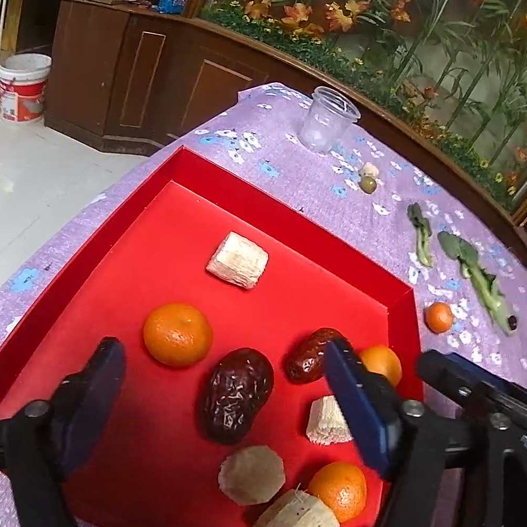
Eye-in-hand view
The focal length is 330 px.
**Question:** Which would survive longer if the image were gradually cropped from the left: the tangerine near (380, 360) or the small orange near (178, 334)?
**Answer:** the tangerine

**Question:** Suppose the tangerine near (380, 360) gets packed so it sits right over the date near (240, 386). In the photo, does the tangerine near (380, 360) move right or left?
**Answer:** left

